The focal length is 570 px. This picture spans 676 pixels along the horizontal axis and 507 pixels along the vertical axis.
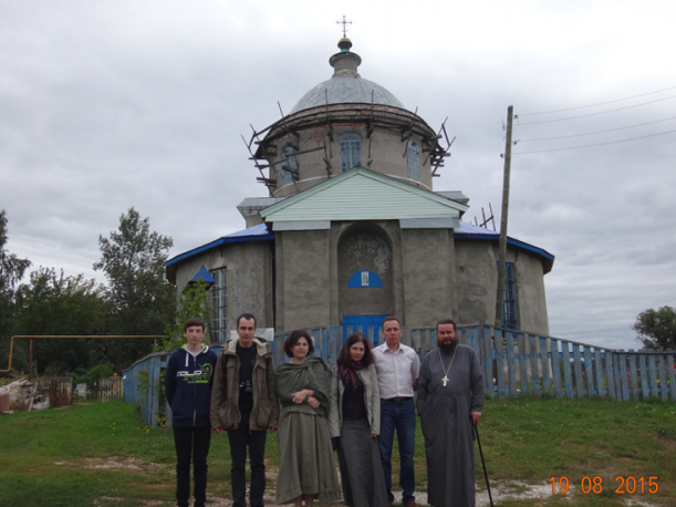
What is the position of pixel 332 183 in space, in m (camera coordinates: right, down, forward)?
(-0.15, -1.98, 16.16)

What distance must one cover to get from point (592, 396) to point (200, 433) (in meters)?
8.40

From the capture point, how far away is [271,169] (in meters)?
22.8

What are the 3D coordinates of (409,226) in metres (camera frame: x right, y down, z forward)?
(1.98, -0.75, 15.72)

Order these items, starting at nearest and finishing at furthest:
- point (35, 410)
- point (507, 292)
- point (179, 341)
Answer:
point (179, 341), point (35, 410), point (507, 292)

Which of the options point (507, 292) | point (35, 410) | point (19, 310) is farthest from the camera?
point (19, 310)

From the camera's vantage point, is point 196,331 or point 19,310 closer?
point 196,331

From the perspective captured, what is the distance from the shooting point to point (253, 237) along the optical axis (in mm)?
16473

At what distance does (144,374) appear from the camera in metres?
10.7

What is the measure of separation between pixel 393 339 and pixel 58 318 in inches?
1365

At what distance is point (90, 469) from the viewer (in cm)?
731

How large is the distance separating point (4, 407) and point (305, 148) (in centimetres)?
1261

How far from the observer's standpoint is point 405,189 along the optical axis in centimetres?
1608

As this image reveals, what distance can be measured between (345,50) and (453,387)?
22.0m

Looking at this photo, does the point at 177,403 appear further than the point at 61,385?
No

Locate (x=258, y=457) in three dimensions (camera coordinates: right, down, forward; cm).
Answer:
(-74, 190, 529)

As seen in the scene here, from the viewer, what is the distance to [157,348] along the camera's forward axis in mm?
12578

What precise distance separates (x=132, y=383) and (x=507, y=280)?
11.4 meters

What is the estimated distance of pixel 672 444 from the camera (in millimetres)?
8018

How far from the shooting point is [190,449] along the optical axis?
544 cm

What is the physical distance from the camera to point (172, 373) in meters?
5.50

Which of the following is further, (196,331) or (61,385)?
(61,385)

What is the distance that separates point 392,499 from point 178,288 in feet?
51.7
